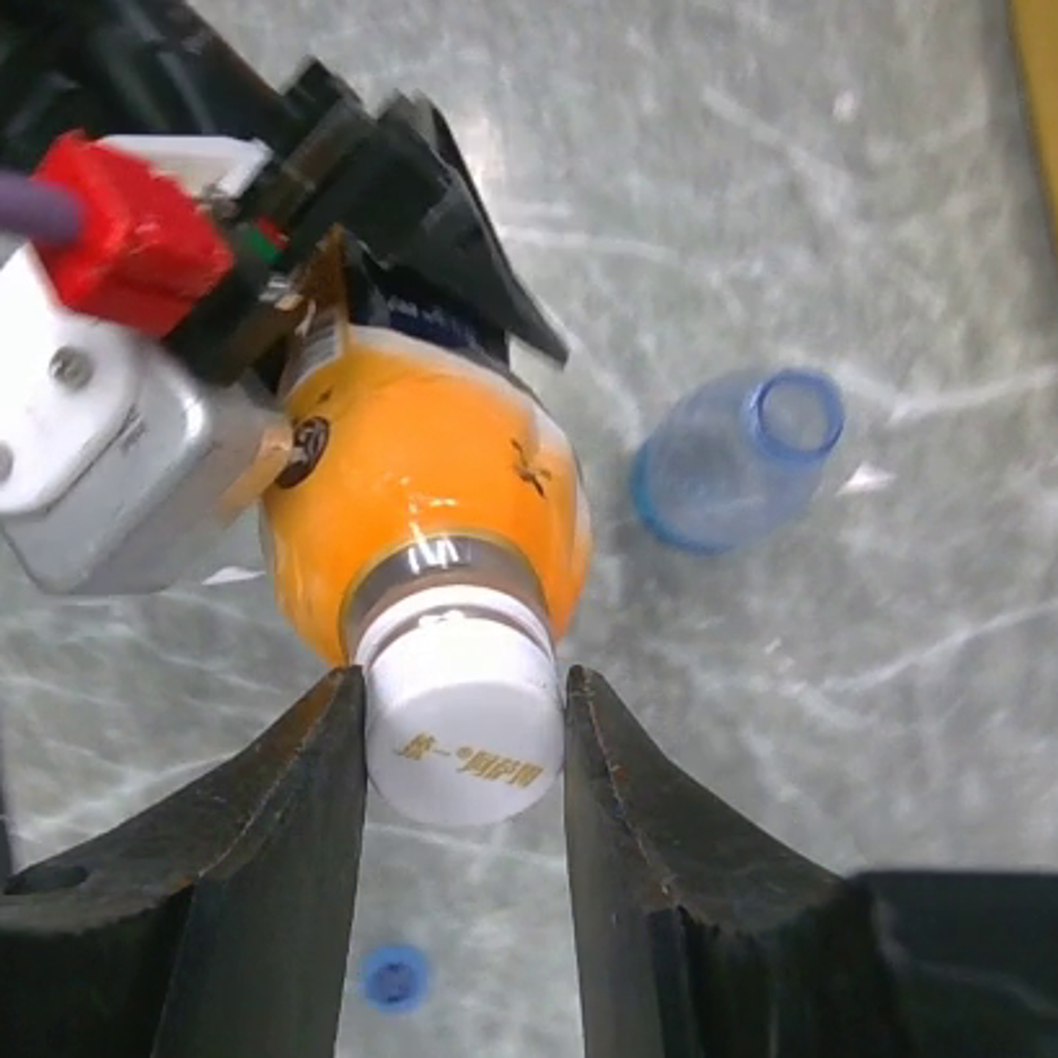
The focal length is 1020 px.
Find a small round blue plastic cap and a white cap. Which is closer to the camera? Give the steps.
Small round blue plastic cap: pixel (397, 968), depth ≈ 47.2 cm
White cap: pixel (466, 730), depth ≈ 14.3 cm
Depths: 14.3 < 47.2
Closer to the camera: white cap
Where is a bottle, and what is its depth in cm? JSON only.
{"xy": [425, 516], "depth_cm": 16.2}
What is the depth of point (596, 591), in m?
0.477
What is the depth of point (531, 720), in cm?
14.4
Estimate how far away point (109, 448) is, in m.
0.146
